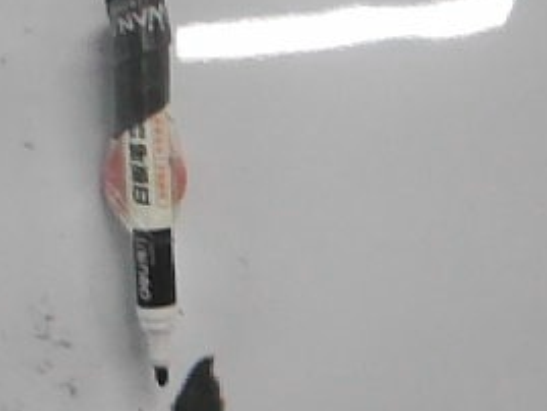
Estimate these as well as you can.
The distance from the camera to the point at (537, 230) is 0.388m.
Seen from the camera, the point at (446, 116) lies at a depth of 0.376m.
The distance between the lens and the point at (301, 346) is 0.380m.
The image puts the point at (263, 218) at a depth of 0.370m.
The point at (230, 212) appears at a camera distance of 0.368m.
The point at (192, 206) is at a depth of 0.365m.
The point at (446, 116) and the point at (301, 346) are 0.100m apart.
By my estimate, the point at (356, 64) is 0.368m from the camera.
